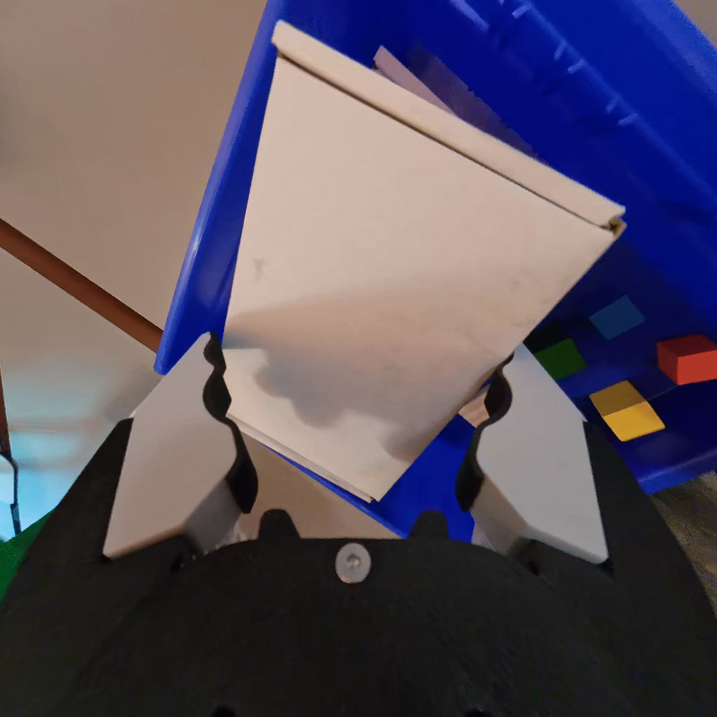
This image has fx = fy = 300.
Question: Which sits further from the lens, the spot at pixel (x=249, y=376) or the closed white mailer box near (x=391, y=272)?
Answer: spot at pixel (x=249, y=376)

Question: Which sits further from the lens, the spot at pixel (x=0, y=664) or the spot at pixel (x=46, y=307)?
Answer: spot at pixel (x=46, y=307)

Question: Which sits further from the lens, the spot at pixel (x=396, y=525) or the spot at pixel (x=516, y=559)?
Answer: spot at pixel (x=396, y=525)

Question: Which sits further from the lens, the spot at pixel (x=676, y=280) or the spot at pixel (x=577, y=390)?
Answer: spot at pixel (x=577, y=390)

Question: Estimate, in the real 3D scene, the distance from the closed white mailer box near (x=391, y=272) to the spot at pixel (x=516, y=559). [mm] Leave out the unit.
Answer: 81

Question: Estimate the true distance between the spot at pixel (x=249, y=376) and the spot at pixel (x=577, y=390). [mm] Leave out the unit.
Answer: 227

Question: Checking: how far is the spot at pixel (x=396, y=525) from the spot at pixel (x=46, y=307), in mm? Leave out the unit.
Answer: 396

